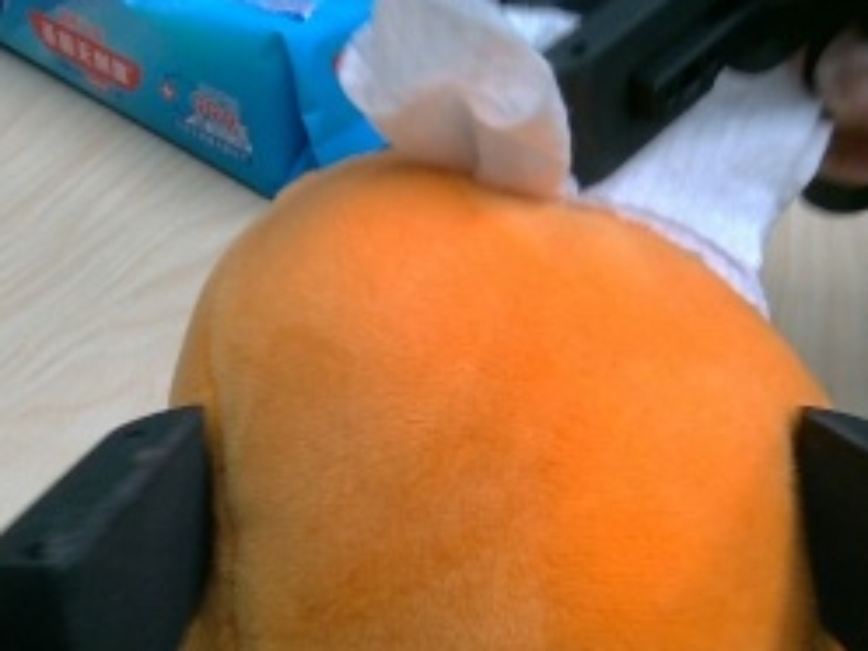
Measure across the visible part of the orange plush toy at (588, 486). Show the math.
Actual size ≈ 6.8 cm
Edges: (218, 486), (792, 486)
Size in the image = 792 − 218 = 574 px
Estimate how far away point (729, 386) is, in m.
0.092
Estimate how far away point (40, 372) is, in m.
0.214
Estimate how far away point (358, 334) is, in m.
0.083
